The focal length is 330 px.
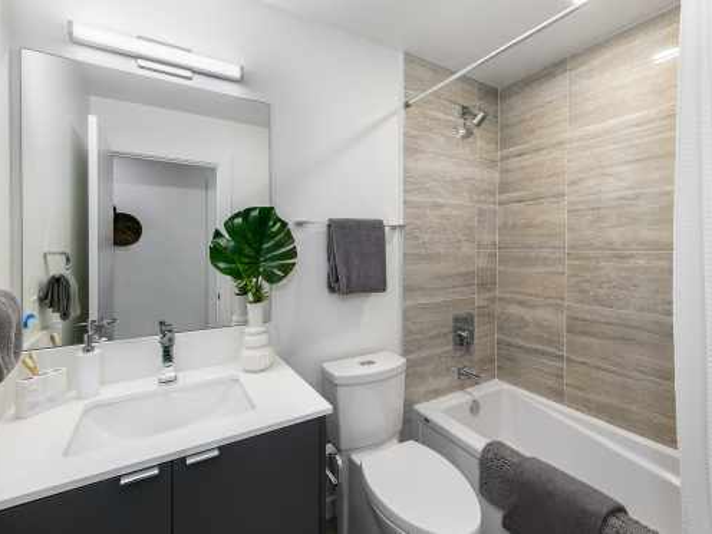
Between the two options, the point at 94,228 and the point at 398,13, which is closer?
the point at 94,228

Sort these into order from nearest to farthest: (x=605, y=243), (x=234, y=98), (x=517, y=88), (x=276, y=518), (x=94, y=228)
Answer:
(x=276, y=518) < (x=94, y=228) < (x=234, y=98) < (x=605, y=243) < (x=517, y=88)

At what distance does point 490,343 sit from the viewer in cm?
226

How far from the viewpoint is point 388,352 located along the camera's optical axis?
1776 mm

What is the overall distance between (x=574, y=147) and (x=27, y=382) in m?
2.55

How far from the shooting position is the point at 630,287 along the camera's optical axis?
1636 mm

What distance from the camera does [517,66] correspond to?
1.98 meters

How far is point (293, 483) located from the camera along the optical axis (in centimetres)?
101

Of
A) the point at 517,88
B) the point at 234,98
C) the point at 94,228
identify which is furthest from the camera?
the point at 517,88

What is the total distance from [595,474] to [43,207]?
2603 millimetres

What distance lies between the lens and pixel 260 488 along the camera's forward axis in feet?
3.16

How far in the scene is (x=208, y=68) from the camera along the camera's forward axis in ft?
4.37

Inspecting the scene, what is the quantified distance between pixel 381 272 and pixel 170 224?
97cm

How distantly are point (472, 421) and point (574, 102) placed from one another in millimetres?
1900

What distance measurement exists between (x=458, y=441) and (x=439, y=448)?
180 mm

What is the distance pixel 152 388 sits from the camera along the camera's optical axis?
3.91ft

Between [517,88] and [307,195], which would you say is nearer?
[307,195]

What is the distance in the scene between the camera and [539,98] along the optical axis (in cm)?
201

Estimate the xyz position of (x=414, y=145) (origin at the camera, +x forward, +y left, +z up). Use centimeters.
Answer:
(190, -33, 69)

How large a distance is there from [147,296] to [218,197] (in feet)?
1.58

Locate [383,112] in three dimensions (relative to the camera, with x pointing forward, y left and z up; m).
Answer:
(1.81, -0.15, 0.83)

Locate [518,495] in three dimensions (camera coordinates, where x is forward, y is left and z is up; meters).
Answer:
(1.31, -0.63, -0.89)

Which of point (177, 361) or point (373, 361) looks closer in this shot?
point (177, 361)
